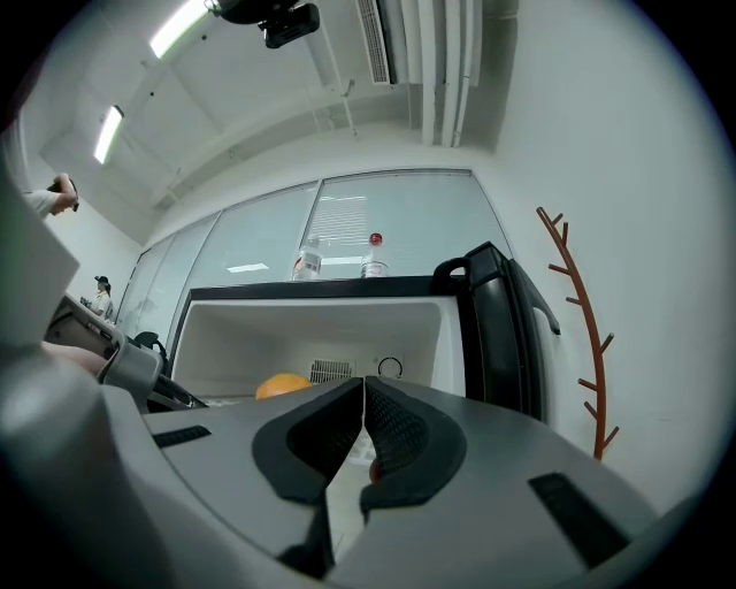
which one closer to camera, pixel (375, 313) or pixel (213, 358)?
pixel (375, 313)
How far does the camera sit from pixel (358, 148), in centimetres?
123.2 centimetres
Which of pixel (240, 215) or pixel (386, 219) is the shorter distance from the camera?
pixel (386, 219)
Find the distance between pixel (336, 297) and the camera. Measure in centimetres.
16.9 centimetres
What is the depth value of pixel (292, 245), in centimetres?
89.5 centimetres
Please compute the straight-line distance between pixel (213, 358) and pixel (386, 219). Measure in centimetres.
89.0 centimetres
